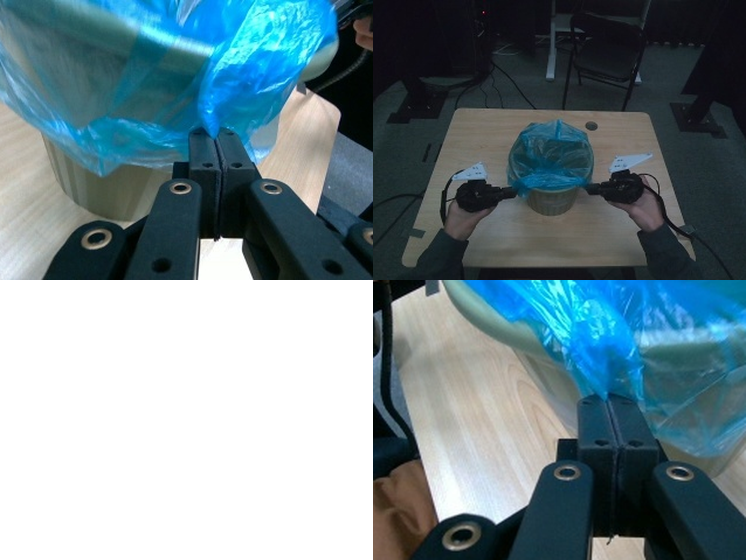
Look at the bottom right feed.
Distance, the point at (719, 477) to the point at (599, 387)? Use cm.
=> That's roughly 19.8 centimeters.
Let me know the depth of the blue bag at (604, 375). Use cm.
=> The blue bag at (604, 375) sits about 10.3 centimeters away.
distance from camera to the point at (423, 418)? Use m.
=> 0.368 meters or so.
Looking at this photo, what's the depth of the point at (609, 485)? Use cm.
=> Approximately 8.1 centimeters.
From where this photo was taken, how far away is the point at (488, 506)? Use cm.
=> I'd say 29.6 centimeters.
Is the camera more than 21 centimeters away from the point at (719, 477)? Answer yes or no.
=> Yes
